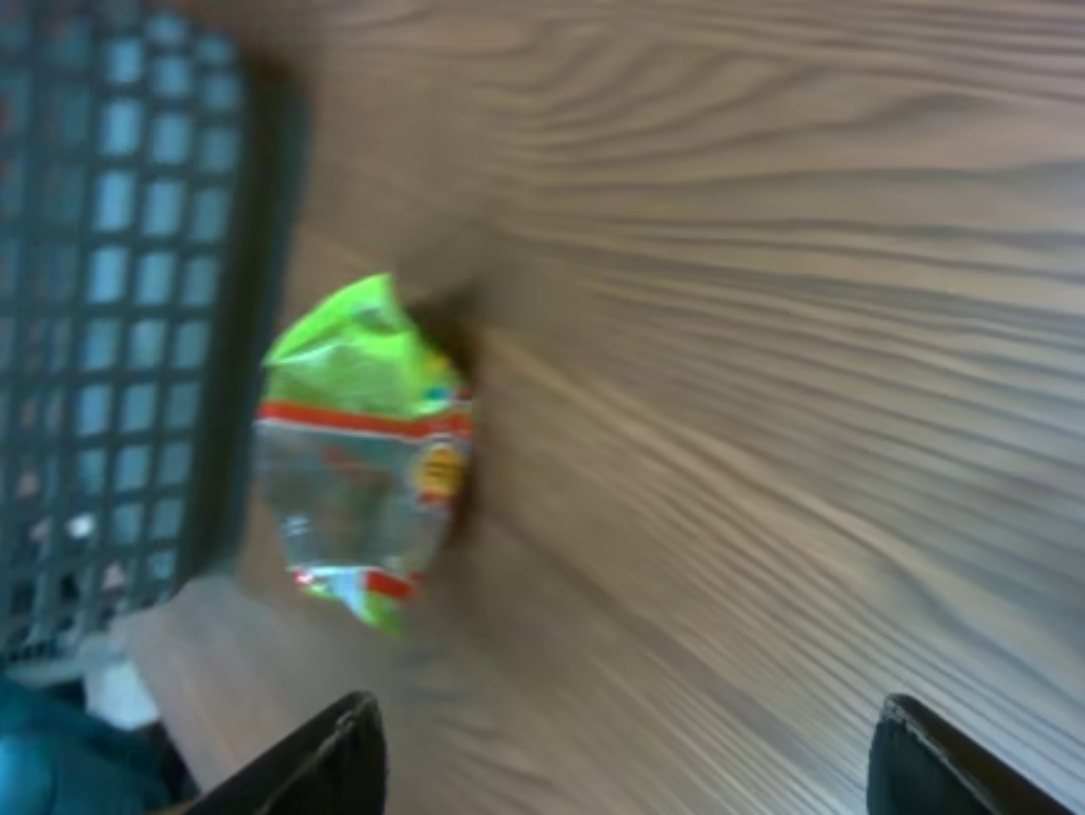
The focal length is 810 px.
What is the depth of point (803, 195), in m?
0.248
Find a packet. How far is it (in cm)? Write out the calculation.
Position in the image: (363, 413)
Endpoints: (363, 282), (363, 619)
Span in the image = 619 - 282 = 337 px
True span ≈ 13.1 cm
Distance from the camera = focal length · true span / span in the image = 810 · 13.1 / 337 = 31.5 cm
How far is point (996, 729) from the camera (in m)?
0.215
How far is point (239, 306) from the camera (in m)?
0.454
